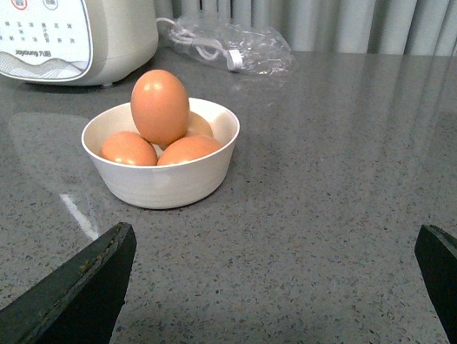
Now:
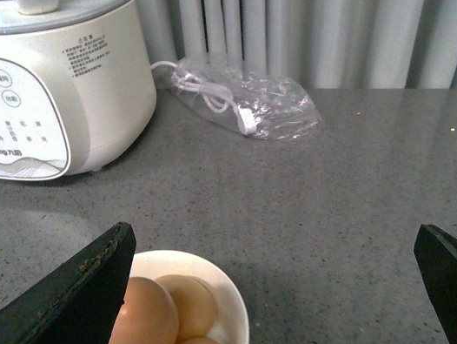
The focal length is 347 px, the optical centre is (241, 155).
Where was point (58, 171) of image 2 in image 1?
[80, 72]
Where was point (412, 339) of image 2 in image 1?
[357, 165]
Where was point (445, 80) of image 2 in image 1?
[399, 48]
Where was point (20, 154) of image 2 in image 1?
[49, 55]
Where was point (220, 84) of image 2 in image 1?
[211, 37]
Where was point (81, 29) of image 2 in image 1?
out of view
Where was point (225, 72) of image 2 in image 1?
[215, 24]
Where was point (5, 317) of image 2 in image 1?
on the gripper
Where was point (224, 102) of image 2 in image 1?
[214, 51]
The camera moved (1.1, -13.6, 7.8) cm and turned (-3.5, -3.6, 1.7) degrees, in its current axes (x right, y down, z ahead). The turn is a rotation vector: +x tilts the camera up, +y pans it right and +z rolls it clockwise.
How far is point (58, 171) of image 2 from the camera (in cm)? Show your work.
In image 1: (80, 72)
Lens distortion: small
With the camera's turn undone = (80, 72) rotated by (3.5, 3.6, -1.7) degrees = (101, 56)
Disparity in y = 56 − 171 = -115 px
Pixels from centre = 56 − 155 = -99 px
Depth = (focal length × move down − pixels from centre × move ahead) / disparity = (347 × (-13.6) − (-99) × 7.8) / (-115) = (-4719.2 − (-772.2)) / (-115) = -3947 / (-115) = 34.3 cm
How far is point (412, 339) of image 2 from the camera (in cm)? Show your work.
In image 1: (357, 165)
Lens distortion: small
With the camera's turn undone = (357, 165) rotated by (3.5, 3.6, -1.7) degrees = (382, 140)
Disparity in y = 140 − 339 = -199 px
Pixels from centre = 140 − 155 = -15 px
Depth = (focal length × move down − pixels from centre × move ahead) / disparity = (347 × (-13.6) − (-15) × 7.8) / (-199) = (-4719.2 − (-117)) / (-199) = -4602.2 / (-199) = 23.1 cm
